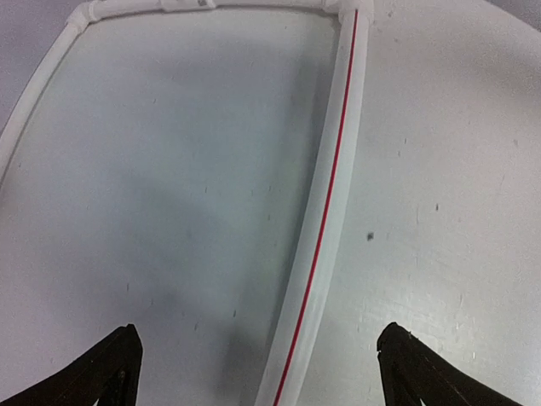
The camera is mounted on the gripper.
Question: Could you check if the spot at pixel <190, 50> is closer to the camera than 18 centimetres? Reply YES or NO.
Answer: NO

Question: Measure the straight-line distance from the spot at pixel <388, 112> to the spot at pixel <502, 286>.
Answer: Around 16.9 centimetres, point to point.

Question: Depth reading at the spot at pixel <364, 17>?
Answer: About 25.3 centimetres.

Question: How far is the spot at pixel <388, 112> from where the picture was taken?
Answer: 22.0 centimetres from the camera.

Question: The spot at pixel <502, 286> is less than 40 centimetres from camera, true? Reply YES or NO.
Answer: YES

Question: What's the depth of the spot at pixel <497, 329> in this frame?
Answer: Its depth is about 16.0 centimetres.

